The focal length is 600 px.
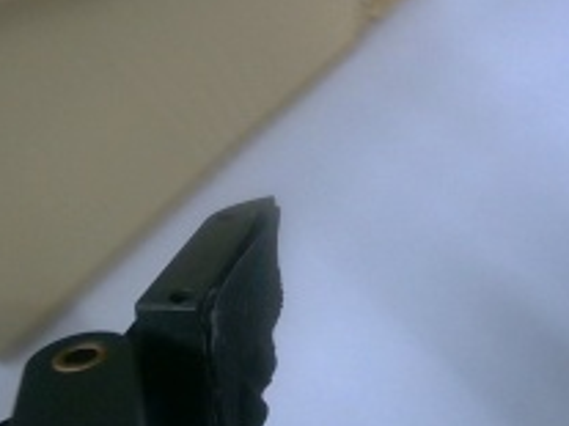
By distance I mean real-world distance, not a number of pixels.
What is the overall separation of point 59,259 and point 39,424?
0.256 metres

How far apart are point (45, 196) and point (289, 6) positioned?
144 mm

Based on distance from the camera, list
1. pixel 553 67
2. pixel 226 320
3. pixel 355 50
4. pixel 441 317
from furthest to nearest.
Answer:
pixel 355 50 → pixel 553 67 → pixel 441 317 → pixel 226 320

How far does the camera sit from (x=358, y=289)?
270mm

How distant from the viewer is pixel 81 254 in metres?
0.312

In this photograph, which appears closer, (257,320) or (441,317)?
(257,320)

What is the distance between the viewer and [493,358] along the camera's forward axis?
231mm

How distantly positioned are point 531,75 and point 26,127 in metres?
0.234

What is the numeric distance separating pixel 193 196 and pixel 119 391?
0.882ft

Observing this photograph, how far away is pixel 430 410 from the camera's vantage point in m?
0.231

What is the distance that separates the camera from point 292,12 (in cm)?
30.3

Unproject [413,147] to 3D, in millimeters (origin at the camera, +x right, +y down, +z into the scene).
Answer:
(66, -33, 297)

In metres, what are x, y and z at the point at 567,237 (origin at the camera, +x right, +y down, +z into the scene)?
(0.123, 0.011, 0.243)

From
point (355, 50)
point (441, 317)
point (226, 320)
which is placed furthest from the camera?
point (355, 50)

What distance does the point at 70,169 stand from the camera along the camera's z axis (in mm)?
281

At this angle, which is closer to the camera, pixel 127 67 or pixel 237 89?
pixel 127 67

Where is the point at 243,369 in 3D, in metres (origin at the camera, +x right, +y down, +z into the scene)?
(-0.005, 0.022, 0.084)

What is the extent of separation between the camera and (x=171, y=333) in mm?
74

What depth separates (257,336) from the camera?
0.090 metres

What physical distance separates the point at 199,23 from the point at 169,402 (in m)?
0.228

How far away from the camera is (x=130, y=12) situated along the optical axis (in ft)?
0.839

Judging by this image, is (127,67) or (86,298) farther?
(86,298)
